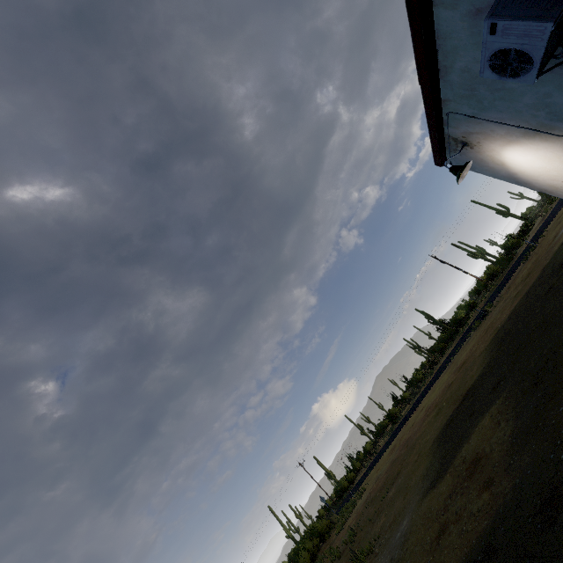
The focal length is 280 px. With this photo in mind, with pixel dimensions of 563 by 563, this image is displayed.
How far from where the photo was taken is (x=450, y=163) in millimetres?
6562

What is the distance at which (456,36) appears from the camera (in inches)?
133

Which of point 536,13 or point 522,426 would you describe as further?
point 522,426

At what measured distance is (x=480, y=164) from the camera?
19.6ft

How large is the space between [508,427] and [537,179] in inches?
230

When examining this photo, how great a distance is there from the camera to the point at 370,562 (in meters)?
10.9

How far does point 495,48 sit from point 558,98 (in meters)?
1.48

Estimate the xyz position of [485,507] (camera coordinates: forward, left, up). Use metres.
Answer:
(5.76, -4.17, -4.62)

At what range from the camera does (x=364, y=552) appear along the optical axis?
39.2ft

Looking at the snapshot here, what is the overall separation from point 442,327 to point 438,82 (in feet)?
220

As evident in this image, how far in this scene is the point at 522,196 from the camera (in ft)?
253

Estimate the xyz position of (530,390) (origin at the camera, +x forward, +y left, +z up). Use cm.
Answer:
(714, -631, -276)

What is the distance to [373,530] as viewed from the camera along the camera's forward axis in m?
13.7

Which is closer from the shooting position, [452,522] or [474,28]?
[474,28]

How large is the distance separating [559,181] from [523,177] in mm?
577

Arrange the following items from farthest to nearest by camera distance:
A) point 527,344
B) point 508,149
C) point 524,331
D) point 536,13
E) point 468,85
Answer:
point 524,331
point 527,344
point 508,149
point 468,85
point 536,13

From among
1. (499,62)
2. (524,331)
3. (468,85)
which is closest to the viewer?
(499,62)

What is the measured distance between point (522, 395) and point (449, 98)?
7431mm

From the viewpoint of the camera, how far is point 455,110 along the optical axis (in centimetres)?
470

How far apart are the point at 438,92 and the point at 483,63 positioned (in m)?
1.57

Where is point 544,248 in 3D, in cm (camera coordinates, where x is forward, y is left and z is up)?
(1867, -1742, 219)

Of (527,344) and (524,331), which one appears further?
(524,331)

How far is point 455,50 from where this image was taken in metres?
3.58
